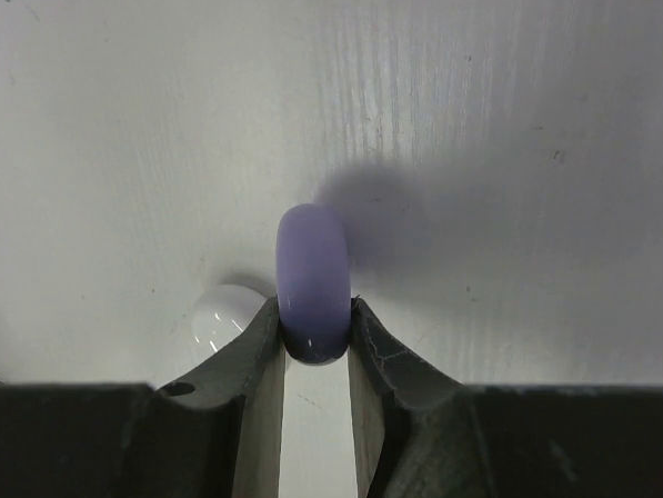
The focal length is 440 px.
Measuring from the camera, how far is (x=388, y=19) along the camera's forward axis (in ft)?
0.371

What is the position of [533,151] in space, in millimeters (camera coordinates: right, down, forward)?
(52, -25, 112)

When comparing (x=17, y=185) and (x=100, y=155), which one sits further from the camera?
(x=17, y=185)

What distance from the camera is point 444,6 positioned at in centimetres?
10.6

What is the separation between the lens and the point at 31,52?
0.590 feet

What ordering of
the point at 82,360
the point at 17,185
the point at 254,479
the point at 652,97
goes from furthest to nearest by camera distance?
the point at 82,360 → the point at 17,185 → the point at 652,97 → the point at 254,479

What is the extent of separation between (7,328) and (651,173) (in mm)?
426

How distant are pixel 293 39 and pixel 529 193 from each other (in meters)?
0.080

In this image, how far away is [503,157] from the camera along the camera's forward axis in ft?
0.379

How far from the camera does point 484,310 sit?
0.139 metres

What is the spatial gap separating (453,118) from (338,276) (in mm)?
53

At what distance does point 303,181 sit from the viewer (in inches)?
5.82

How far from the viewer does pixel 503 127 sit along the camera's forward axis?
0.369ft

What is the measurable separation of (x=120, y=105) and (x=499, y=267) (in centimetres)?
15.3

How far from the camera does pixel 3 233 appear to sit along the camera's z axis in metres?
0.268

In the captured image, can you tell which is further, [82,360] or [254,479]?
[82,360]

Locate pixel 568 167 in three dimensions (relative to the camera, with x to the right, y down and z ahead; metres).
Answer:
(0.060, -0.021, 0.110)

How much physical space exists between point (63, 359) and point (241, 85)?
284mm

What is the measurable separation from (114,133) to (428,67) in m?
0.133

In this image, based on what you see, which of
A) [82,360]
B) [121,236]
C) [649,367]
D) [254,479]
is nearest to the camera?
[254,479]

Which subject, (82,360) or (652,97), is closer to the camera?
(652,97)

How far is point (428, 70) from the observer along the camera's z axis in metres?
0.114

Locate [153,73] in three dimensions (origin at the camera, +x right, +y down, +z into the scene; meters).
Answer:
(-0.064, -0.063, 0.156)
